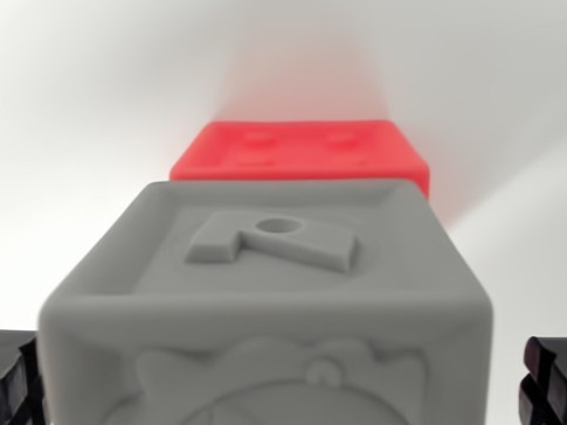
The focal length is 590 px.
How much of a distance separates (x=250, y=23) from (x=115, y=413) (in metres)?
0.116

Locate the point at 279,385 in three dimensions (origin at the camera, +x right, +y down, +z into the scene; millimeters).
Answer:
(0, 22, 76)

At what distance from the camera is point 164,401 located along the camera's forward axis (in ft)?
0.250

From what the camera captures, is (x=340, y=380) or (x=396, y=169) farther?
(x=396, y=169)

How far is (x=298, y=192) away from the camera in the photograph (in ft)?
0.367

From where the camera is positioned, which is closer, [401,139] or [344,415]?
[344,415]

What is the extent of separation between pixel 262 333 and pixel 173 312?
11 mm

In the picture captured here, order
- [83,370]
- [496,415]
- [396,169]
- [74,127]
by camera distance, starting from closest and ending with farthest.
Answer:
[83,370], [396,169], [74,127], [496,415]

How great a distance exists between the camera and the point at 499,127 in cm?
16.9

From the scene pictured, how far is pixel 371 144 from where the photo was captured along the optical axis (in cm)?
14.7

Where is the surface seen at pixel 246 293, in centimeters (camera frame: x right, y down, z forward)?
(-0.5, 1.0, 7.6)

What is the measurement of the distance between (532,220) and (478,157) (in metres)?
0.027

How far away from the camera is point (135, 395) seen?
0.076 meters

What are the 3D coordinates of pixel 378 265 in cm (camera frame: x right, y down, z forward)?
(1.4, 0.8, 8.5)

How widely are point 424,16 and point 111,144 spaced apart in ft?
0.316

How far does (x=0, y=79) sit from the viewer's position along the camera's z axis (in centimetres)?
16.9

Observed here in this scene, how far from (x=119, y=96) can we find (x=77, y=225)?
0.043 metres

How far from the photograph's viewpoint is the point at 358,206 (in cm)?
10.9

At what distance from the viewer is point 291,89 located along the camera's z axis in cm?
16.8

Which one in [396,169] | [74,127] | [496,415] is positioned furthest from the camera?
[496,415]

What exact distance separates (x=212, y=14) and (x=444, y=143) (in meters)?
0.075

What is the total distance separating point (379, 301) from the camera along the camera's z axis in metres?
0.074
